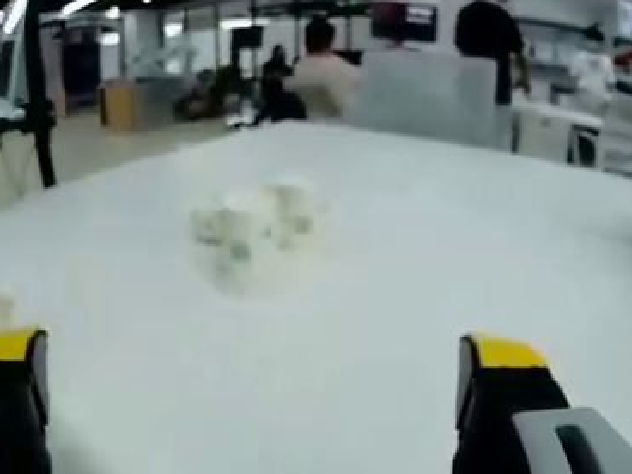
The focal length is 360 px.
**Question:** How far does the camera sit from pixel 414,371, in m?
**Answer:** 0.254 meters or so.

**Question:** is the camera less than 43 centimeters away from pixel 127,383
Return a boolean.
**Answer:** true

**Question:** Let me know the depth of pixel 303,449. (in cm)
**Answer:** Estimated at 19.2 centimeters.

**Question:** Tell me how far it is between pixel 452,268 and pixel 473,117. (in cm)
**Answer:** Around 75.0 centimeters, point to point.

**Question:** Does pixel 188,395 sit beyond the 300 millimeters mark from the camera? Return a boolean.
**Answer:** false

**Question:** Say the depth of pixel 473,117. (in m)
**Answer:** 0.958 meters or so.

